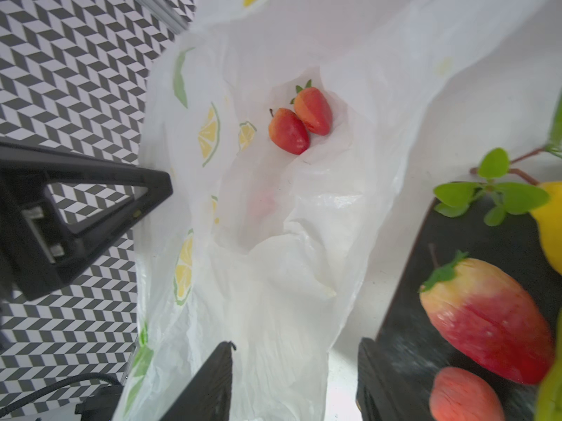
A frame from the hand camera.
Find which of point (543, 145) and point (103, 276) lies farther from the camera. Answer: It's point (103, 276).
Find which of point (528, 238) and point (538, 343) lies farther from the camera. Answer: It's point (528, 238).
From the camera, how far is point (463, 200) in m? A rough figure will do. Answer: I'd say 0.19 meters.
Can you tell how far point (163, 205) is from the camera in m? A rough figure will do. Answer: Roughly 0.18 meters.
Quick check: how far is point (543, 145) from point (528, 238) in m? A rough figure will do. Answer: They're about 0.07 meters apart.
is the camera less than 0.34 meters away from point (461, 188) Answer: yep
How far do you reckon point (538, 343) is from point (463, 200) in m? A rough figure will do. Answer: Around 0.09 meters, point to point.
